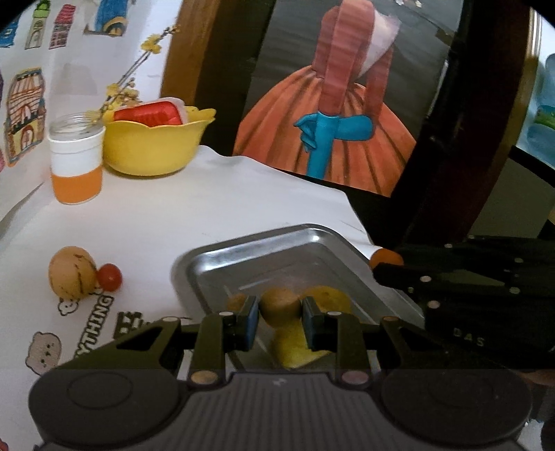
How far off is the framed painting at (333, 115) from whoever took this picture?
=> Around 70.4 cm.
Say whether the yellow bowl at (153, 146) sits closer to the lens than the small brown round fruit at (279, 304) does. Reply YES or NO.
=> NO.
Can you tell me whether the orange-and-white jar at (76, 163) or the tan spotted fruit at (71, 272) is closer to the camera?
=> The tan spotted fruit is closer.
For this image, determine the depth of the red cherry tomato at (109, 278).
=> The red cherry tomato at (109, 278) sits about 18.0 cm away.
